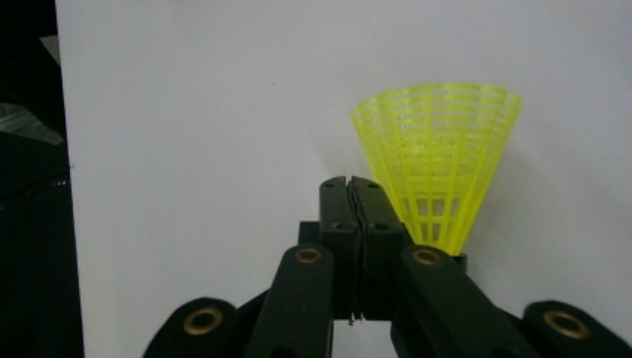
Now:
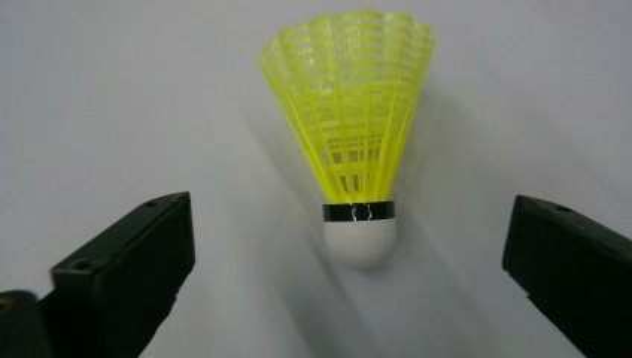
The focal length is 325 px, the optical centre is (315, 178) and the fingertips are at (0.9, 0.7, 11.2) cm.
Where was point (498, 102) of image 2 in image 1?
[573, 165]
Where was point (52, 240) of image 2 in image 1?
[139, 246]
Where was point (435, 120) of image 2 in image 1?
[509, 177]
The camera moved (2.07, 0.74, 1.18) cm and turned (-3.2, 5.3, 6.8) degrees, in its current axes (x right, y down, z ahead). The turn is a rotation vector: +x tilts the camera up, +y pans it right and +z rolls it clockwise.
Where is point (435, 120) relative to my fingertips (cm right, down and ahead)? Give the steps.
Same point in image 1: (509, 177)
Lens distortion: small
With the camera's turn undone = (509, 177) rotated by (3.2, -5.3, -6.8) degrees = (468, 139)
Parallax in x = 468 - 435 = 33 px
Pixels from centre = 468 - 315 = 153 px
Depth = (focal length * move right - pixels from centre * move ahead) / parallax = (325 * 2.07 - 153 * 1.18) / 33 = (672.75 - 180.54) / 33 = 492.21 / 33 = 14.9 cm
Right of the camera = (x - centre x) * depth / focal length = (435 - 315) * 14.9 / 325 = 5.5 cm
Down from the camera = (y - centre y) * depth / focal length = (120 - 178) * 14.9 / 325 = -2.7 cm
Offset = (right, down, depth) - fingertips = (5.5, -2.7, 14.9) - (0.9, 0.7, 11.2) = (4.6, -3.4, 3.7) cm
Between the fingers? no
